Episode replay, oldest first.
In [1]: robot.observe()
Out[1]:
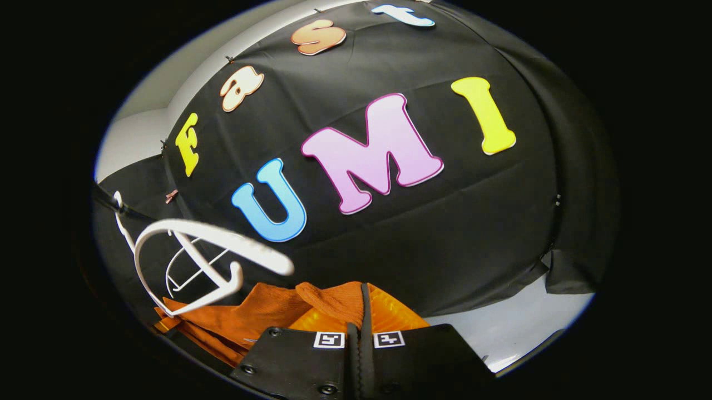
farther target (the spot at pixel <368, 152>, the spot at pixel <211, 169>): spot at pixel <211, 169>
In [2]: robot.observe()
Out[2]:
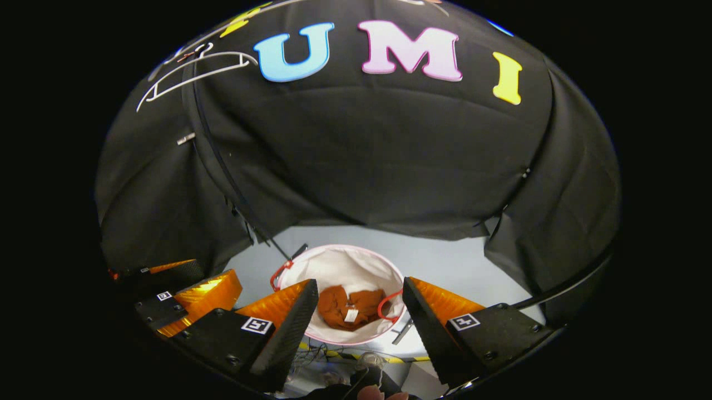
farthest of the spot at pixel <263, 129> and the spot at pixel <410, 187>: spot at pixel <410, 187>
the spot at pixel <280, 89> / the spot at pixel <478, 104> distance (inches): 28
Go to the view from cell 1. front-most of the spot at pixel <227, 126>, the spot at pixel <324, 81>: spot at pixel <324, 81>
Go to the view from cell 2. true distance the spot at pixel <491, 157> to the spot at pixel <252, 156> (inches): 41
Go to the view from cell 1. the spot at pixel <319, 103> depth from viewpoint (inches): 18
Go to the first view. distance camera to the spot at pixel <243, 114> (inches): 19
